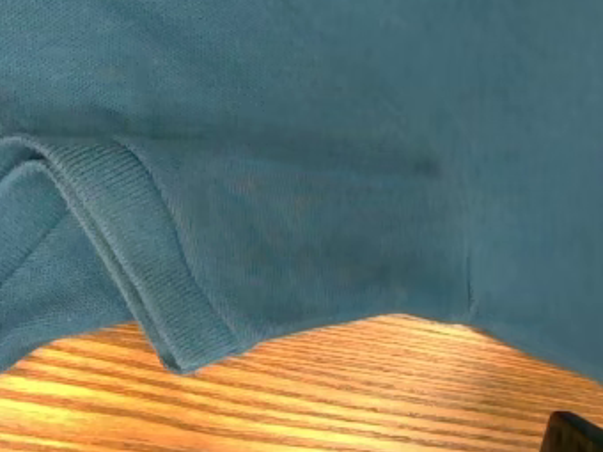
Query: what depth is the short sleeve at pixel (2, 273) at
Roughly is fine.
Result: about 16 centimetres
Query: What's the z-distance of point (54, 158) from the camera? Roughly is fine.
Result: about 14 centimetres
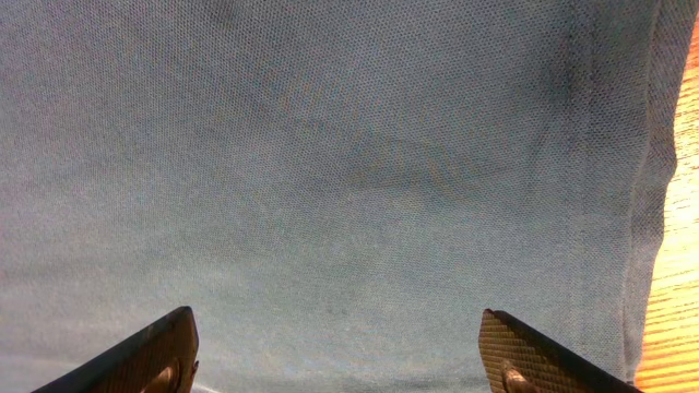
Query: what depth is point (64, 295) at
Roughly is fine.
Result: about 21 centimetres
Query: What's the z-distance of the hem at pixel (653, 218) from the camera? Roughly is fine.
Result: about 14 centimetres
